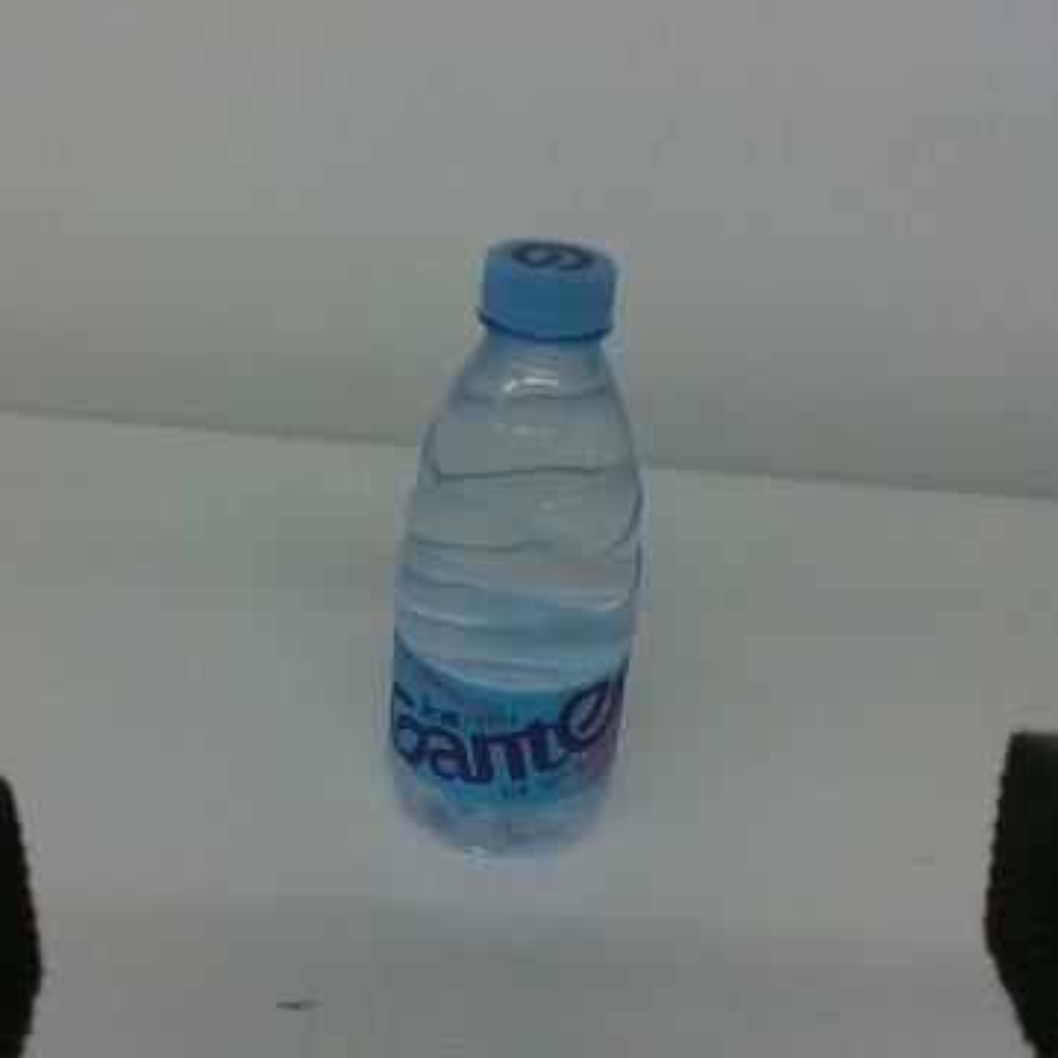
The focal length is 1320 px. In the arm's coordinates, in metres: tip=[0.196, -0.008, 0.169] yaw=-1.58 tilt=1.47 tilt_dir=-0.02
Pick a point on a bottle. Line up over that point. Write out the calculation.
Bottle: at (518, 556)
Where the gripper would land: below the picture
Error right in the picture: about 0.014 m
Error up in the picture: about 0.200 m
Picture right, in the arm's axes = (cos(yaw), sin(yaw)) = (cos(-1.58), sin(-1.58)) = (-0.009, -1.000)
Picture up, in the arm's axes = (-sin(yaw), cos(yaw)) = (1.000, -0.009)
Move = error right * picture right + error up * picture up = 0.014 * (-0.009, -1.000) + 0.200 * (1.000, -0.009) = (0.200, -0.016) m
New position = tip + move = (0.196, -0.008) + (0.200, -0.016) = (0.396, -0.024) m
Length of the move = sqrt(0.200^2 + (-0.016)^2) = 0.201 m
Lined up to begin with (within 0.02 m)? 0.201 >= 0.02, so no
